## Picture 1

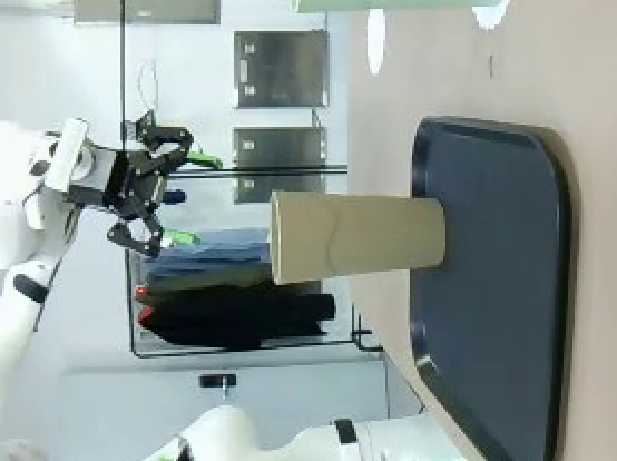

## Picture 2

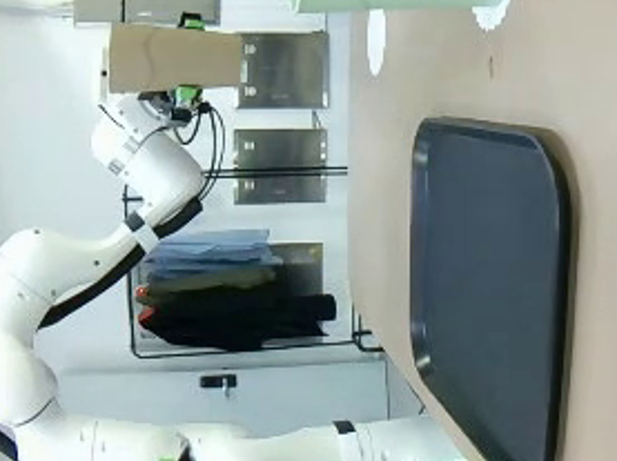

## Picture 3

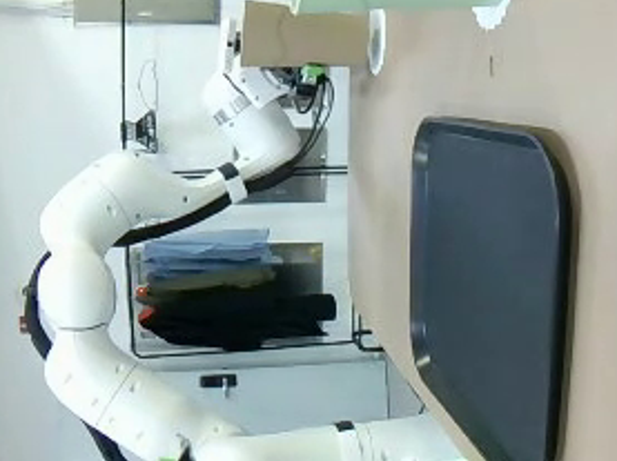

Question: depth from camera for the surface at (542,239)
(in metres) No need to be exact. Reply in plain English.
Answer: 0.5 metres or so.

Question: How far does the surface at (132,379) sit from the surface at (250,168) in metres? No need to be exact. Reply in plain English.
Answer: The distance is about 0.4 metres.

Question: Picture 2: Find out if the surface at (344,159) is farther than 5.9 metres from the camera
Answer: No

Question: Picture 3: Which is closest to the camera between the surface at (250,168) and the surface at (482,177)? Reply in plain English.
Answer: The surface at (482,177).

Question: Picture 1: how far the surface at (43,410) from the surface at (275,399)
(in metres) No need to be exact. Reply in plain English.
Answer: My estimate is 1.3 metres.

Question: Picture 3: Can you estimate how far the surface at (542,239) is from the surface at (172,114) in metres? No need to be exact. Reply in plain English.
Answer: Somewhere around 3.9 metres.

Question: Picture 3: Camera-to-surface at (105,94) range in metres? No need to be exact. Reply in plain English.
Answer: Depth: 4.2 metres.

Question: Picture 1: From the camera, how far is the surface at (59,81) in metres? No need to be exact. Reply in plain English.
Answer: Its depth is about 4.1 metres.

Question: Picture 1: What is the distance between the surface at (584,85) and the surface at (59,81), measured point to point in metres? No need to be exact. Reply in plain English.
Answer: Close to 4.0 metres.

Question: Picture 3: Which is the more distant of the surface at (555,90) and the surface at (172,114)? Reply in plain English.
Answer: It's the surface at (172,114).

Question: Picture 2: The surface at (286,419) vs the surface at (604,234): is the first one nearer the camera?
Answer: No

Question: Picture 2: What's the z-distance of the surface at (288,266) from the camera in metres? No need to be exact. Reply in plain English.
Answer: Depth: 4.5 metres.

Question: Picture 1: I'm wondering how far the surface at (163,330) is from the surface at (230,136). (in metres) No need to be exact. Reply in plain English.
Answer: Roughly 1.1 metres.

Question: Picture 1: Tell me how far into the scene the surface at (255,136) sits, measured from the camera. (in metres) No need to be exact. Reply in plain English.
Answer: I'd say 4.3 metres.

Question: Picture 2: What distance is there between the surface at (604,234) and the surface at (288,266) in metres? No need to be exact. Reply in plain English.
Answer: Around 4.0 metres, point to point.

